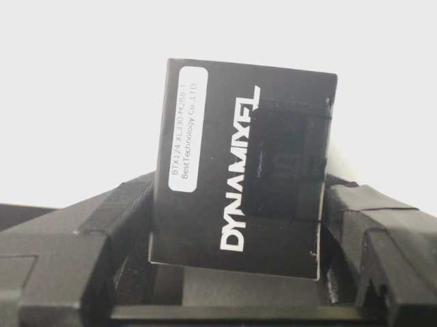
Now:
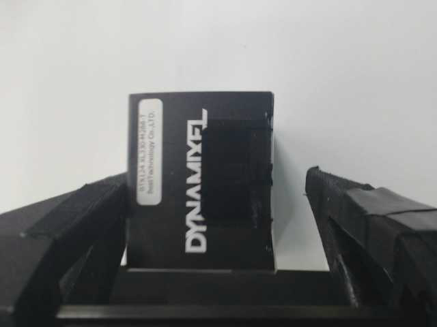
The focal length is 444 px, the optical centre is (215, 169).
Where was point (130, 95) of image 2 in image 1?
[170, 60]
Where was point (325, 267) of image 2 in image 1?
hidden
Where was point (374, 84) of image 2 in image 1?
out of view
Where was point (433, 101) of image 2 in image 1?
out of view
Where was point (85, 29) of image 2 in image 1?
out of view
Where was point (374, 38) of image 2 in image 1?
out of view
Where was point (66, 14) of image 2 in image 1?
out of view
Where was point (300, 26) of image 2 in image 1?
out of view
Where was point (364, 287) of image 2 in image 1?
on the gripper
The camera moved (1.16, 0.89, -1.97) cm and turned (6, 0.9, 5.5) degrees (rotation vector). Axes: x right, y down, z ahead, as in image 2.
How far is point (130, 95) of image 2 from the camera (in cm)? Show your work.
In image 1: (170, 60)
Lens distortion: small
With the camera's turn undone = (170, 60) rotated by (-6, -0.9, -5.5) degrees = (156, 113)
Parallax in x = 156 − 130 = 26 px
Pixels from centre = 156 − 215 = -59 px
Depth = (focal length × move right − pixels from centre × move ahead) ÷ parallax = (444 × 1.16 − (-59) × (-1.97)) ÷ 26 = (515.04 − 116.23) ÷ 26 = 398.81 ÷ 26 = 15.3 cm
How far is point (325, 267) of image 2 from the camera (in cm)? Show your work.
In image 1: hidden, so can't triangulate
Estimated depth ≈ 19.3 cm
